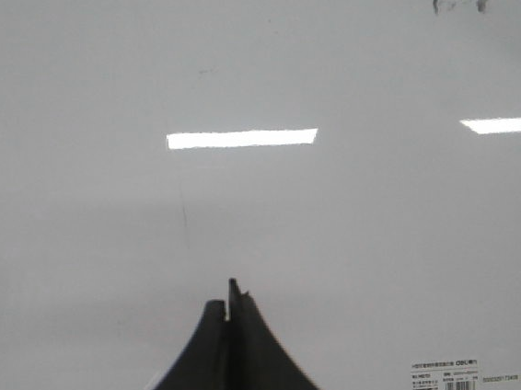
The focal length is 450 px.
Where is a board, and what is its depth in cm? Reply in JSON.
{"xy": [69, 228], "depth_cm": 30.7}
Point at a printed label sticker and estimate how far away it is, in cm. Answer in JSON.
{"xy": [452, 379], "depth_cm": 32.5}
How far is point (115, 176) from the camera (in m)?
0.304
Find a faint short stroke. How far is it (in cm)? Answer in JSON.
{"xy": [182, 211], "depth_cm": 30.8}
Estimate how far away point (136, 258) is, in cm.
31.0
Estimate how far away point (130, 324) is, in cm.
31.5
